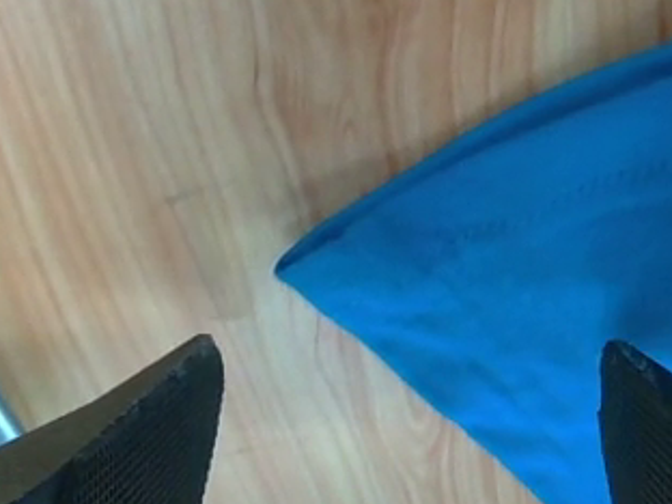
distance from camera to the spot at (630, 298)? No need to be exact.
0.15 m
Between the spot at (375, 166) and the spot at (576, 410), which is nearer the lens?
the spot at (375, 166)
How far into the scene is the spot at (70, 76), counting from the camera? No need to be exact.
0.13 m
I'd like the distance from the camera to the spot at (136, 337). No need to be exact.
0.16 m
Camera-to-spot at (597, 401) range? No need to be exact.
0.16 m
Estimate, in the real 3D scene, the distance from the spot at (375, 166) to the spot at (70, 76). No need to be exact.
0.05 m
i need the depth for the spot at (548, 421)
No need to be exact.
0.17 m
